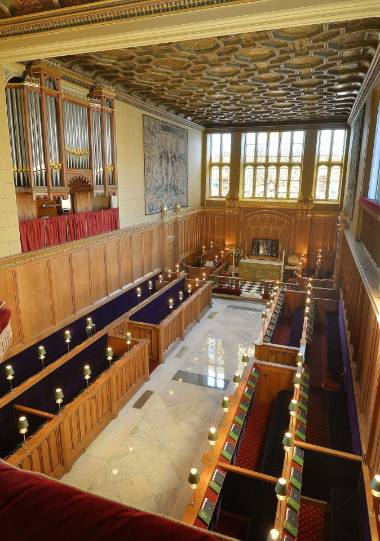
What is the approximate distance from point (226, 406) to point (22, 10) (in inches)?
260

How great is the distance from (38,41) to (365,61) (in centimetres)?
783

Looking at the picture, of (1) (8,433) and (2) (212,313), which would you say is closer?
(1) (8,433)

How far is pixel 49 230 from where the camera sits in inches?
349

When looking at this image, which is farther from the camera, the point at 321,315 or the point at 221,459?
the point at 321,315

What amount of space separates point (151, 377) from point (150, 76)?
834 cm

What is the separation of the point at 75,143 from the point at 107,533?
9.02 metres

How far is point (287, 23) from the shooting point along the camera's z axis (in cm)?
434

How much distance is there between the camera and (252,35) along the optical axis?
7.61 m

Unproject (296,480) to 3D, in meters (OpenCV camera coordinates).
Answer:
(1.43, 2.83, 4.88)

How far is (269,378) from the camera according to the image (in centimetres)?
781

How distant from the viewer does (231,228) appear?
20.2 m

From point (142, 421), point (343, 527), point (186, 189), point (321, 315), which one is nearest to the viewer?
point (343, 527)

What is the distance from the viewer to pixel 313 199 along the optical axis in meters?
18.7

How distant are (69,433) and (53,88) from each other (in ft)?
23.1

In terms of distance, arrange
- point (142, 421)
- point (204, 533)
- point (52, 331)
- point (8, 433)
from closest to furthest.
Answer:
point (204, 533)
point (8, 433)
point (142, 421)
point (52, 331)

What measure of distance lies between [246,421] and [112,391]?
276cm

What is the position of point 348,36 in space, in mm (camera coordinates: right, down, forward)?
(3302, -4891, 7574)

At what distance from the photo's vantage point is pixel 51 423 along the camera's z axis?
585cm

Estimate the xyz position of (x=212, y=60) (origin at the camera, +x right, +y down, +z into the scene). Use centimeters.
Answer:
(56, -530, 916)

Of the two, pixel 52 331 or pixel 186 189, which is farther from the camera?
pixel 186 189

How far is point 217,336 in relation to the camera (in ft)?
37.7

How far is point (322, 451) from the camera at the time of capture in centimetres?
533
